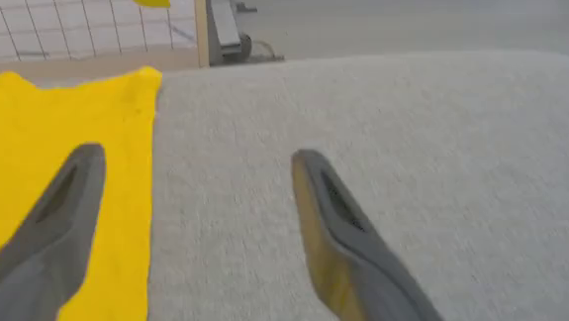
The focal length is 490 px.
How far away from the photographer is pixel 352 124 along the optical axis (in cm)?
33.4

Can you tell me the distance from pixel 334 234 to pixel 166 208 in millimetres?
194

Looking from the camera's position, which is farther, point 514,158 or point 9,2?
point 9,2

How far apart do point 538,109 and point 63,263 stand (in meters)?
0.36

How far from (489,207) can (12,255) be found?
26.6 centimetres

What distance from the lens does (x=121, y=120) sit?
321 millimetres

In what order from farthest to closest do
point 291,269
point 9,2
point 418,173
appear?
point 9,2 → point 418,173 → point 291,269

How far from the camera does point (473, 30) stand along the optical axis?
113.2 centimetres

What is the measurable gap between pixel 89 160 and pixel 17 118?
26.6 centimetres

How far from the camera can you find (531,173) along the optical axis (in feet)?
1.04

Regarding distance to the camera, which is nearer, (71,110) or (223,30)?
(71,110)

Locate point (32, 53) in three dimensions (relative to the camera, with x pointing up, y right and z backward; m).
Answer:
(0.202, -0.475, -0.846)

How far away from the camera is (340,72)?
381 mm

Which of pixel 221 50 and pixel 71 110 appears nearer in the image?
pixel 71 110

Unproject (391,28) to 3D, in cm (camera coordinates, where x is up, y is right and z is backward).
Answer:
(29.3, 23.2, -112.7)

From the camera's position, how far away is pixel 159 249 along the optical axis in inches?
9.83

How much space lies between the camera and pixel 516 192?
0.995 feet

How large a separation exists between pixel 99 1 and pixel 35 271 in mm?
833

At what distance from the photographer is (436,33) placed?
112.3 cm

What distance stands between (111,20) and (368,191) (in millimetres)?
699

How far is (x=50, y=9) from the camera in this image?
2.592 feet

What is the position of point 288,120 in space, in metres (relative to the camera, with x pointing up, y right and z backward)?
(0.027, 0.002, -0.333)

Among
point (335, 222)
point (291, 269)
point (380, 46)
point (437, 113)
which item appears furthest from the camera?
point (380, 46)
